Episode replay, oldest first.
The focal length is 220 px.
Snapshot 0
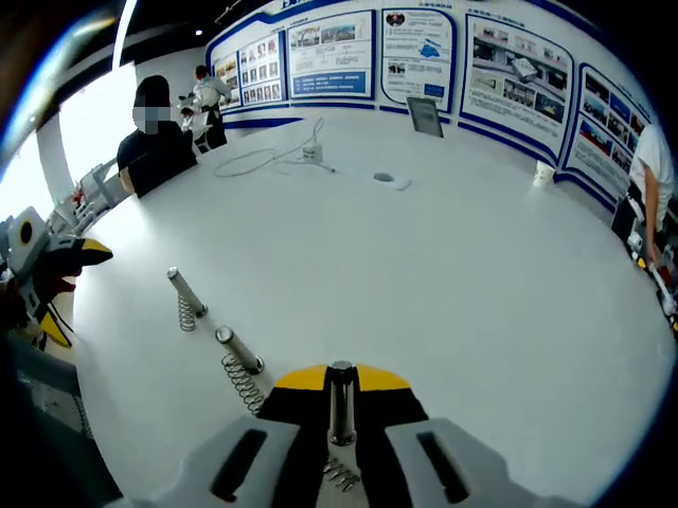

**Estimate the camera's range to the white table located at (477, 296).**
198 millimetres

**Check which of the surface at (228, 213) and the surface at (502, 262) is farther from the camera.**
the surface at (228, 213)

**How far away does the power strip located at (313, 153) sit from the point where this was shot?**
426 millimetres

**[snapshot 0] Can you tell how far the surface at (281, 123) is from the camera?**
2577 millimetres

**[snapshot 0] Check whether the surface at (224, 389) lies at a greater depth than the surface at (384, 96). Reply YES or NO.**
NO

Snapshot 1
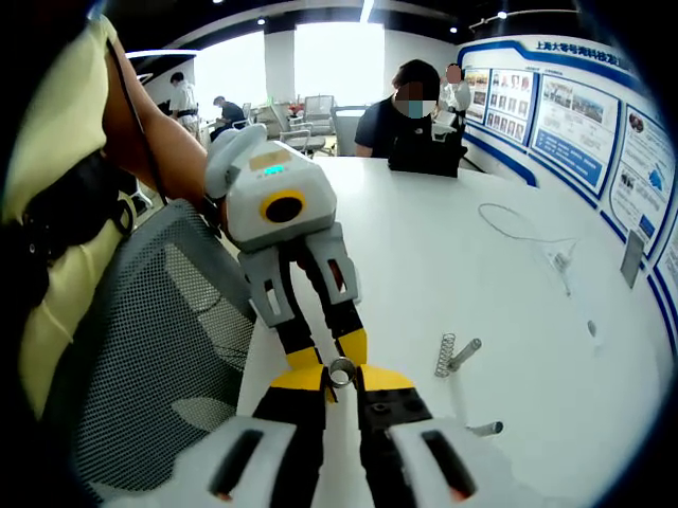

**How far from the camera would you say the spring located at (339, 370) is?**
122 millimetres

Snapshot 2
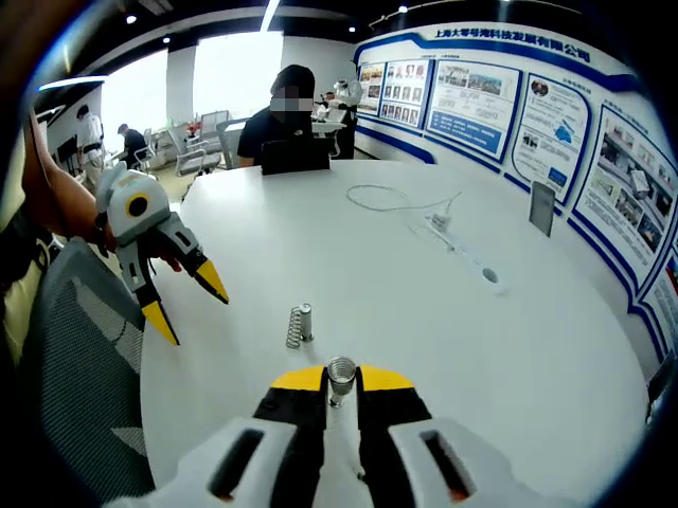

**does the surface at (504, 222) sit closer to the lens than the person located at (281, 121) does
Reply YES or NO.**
YES

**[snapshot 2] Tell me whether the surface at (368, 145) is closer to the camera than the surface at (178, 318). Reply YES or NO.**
NO

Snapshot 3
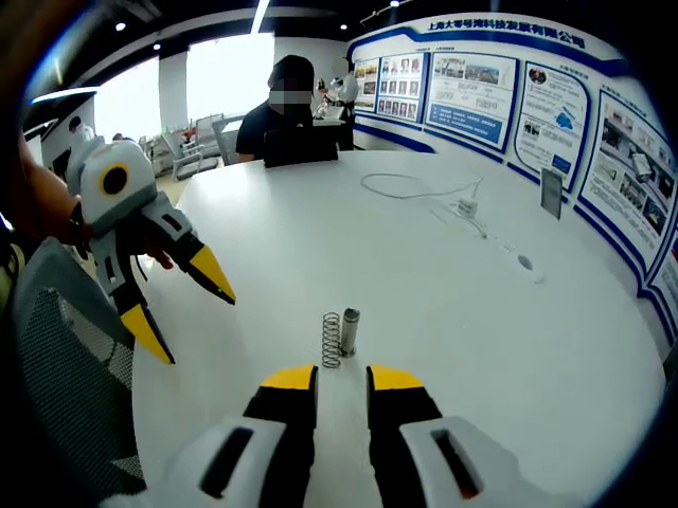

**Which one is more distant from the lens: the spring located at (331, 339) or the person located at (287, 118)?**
the person

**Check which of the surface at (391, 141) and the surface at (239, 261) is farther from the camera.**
the surface at (391, 141)

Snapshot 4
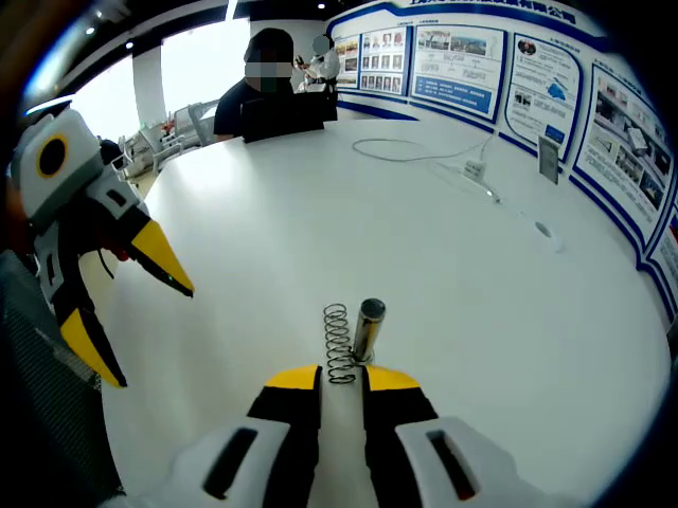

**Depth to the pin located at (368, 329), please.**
95 millimetres

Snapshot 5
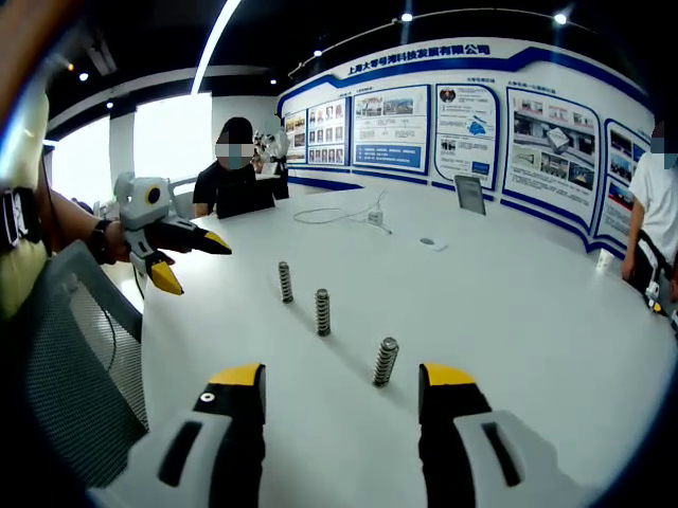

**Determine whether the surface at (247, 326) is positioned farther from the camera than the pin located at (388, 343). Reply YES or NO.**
YES

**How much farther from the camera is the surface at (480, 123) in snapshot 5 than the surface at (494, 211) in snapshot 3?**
999 millimetres

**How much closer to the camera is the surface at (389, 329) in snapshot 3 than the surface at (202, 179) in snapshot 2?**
398 millimetres

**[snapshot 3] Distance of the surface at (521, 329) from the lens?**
203 millimetres

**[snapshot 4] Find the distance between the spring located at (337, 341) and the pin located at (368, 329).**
51 millimetres

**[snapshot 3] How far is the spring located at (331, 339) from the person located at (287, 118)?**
959 millimetres

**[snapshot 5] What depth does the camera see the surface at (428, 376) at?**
88 millimetres

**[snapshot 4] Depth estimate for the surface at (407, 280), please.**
177 millimetres

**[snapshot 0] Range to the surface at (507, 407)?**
114 millimetres

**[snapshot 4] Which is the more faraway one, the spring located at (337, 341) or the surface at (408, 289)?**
the surface at (408, 289)

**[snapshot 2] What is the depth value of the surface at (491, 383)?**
209 millimetres

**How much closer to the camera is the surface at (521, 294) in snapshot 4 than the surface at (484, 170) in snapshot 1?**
2663 millimetres

